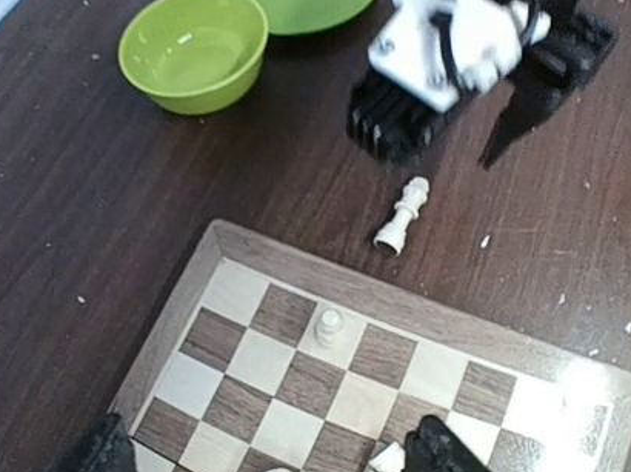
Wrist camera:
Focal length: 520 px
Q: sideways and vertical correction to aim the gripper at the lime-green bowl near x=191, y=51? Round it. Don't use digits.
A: six centimetres to the left / one centimetre up
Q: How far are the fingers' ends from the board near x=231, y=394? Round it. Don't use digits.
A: nineteen centimetres
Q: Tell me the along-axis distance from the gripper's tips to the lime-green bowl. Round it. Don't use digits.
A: thirty-five centimetres
